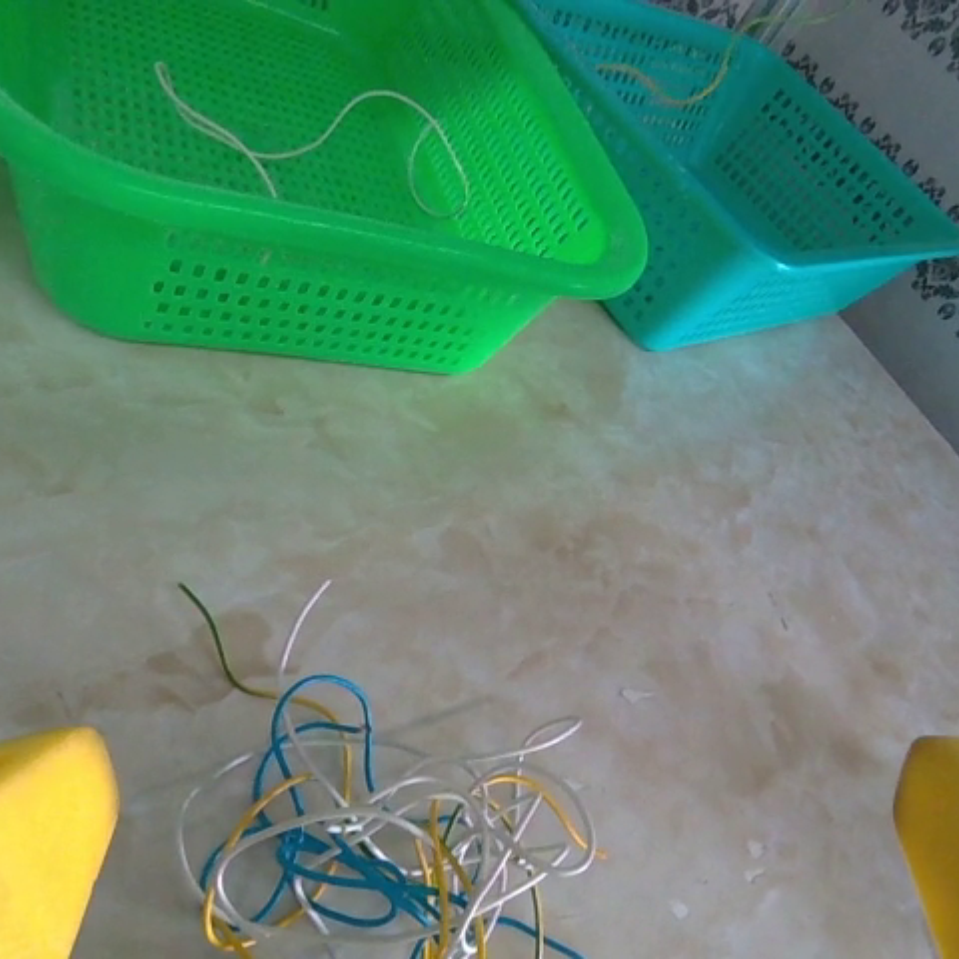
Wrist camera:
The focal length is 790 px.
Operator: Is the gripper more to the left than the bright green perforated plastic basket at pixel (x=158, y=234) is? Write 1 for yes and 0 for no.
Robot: 0
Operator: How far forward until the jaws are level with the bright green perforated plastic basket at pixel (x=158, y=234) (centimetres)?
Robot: 18.1 centimetres
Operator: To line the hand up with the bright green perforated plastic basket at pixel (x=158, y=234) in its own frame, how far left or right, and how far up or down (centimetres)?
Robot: left by 10.7 centimetres, up by 3.6 centimetres
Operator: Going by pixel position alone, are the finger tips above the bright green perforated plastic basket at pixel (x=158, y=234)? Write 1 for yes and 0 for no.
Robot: 0
